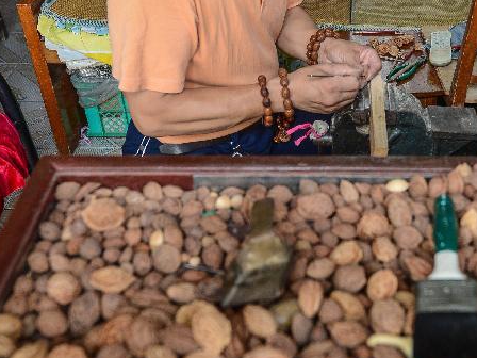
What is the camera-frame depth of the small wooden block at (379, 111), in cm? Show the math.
Edges: (377, 75), (381, 158)
Real size parallel to the image plane ≈ 17.7 cm
Size in pixels = √((381 − 377)² + (158 − 75)²) = 83 px
Focal length ≈ 610 px
Distance from the camera = focal length × real size ÷ size in pixels = 610 × 17.7 ÷ 83 = 130.1 cm
